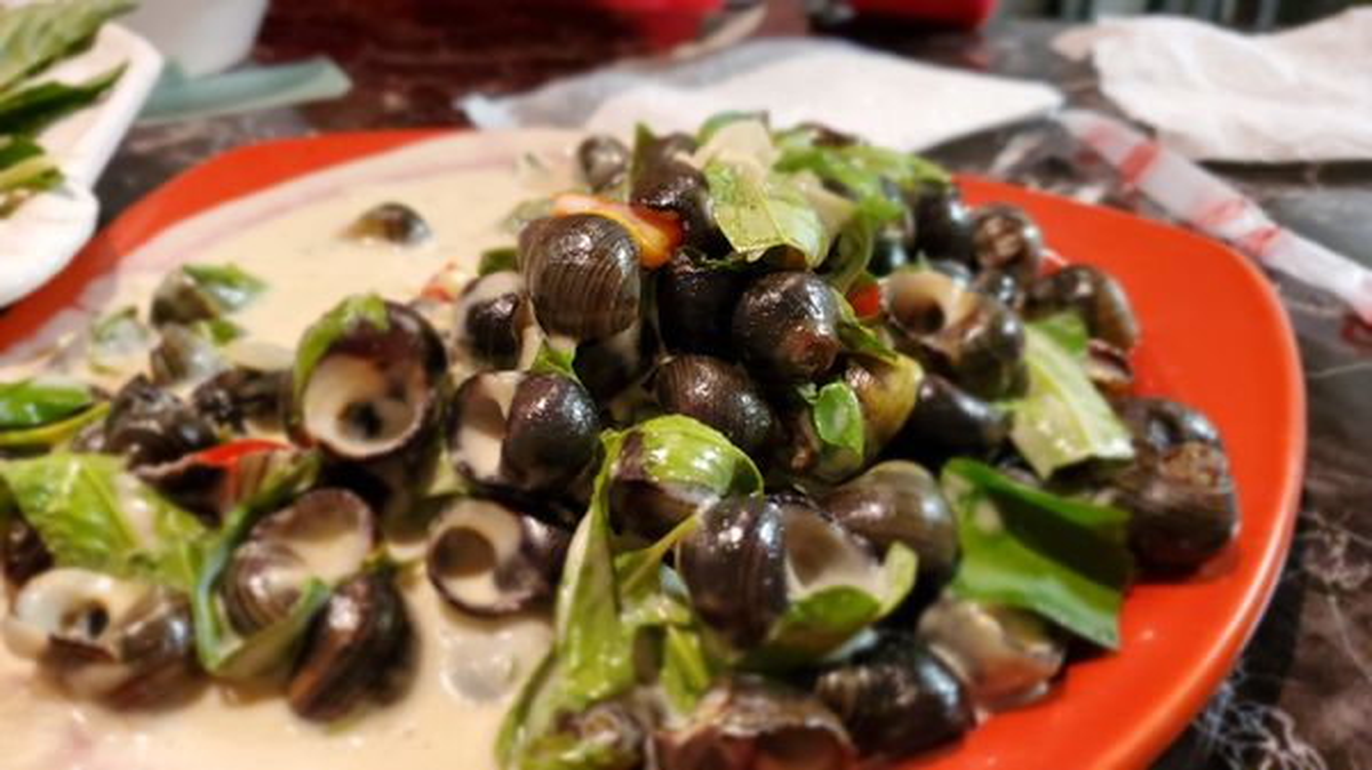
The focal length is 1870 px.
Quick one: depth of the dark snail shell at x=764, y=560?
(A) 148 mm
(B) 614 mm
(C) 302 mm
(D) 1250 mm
C
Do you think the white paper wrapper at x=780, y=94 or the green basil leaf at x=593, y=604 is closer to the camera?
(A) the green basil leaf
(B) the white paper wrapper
A
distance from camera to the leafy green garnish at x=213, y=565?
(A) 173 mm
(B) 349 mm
B
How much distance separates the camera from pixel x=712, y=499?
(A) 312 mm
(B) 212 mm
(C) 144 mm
A
